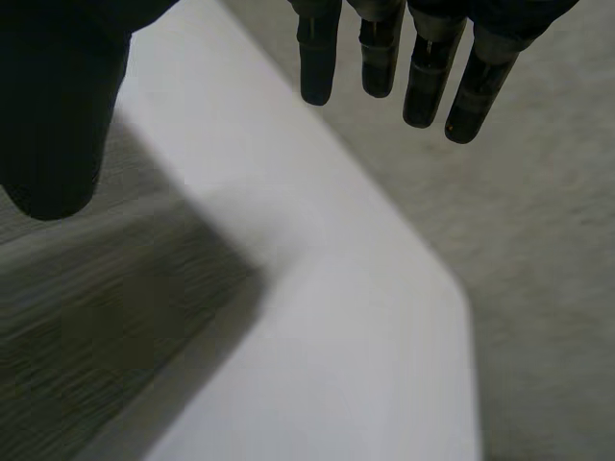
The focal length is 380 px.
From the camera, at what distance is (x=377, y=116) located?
0.604m

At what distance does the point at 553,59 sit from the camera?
501 mm

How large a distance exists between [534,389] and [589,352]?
117 mm

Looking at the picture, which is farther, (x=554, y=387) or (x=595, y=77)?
(x=554, y=387)

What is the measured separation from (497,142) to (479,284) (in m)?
0.242

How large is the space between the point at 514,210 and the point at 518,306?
173 millimetres

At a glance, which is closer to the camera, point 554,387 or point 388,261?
point 388,261

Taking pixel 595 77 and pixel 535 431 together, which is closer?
pixel 595 77

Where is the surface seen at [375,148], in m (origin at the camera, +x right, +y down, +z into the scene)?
(0.117, -0.130, 0.623)

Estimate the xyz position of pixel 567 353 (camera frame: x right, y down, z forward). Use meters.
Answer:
(0.448, 0.216, 0.638)

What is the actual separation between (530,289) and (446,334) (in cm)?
22.3

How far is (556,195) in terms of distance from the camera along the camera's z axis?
1.831ft

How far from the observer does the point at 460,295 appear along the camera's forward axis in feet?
2.118

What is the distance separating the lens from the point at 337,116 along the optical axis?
624 millimetres

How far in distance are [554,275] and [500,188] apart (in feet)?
0.554

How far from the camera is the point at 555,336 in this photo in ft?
2.076

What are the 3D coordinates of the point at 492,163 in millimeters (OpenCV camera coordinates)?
(286, -97, 572)

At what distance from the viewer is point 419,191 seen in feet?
2.049

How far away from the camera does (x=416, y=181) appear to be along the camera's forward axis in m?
0.620

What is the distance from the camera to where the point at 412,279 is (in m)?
0.521

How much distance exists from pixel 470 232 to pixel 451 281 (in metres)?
0.090
